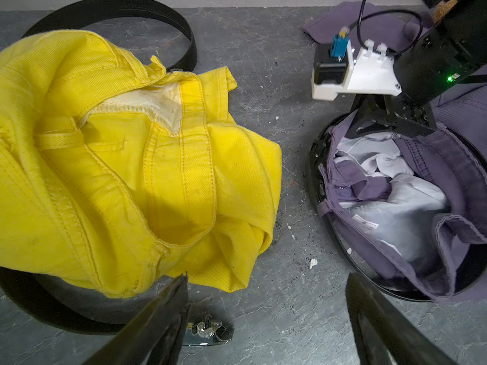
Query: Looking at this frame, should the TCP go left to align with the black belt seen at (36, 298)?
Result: yep
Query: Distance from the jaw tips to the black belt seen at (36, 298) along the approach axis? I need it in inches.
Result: 2.8 inches
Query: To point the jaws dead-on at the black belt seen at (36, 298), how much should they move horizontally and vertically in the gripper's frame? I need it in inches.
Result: left by 9.5 inches / down by 4.5 inches
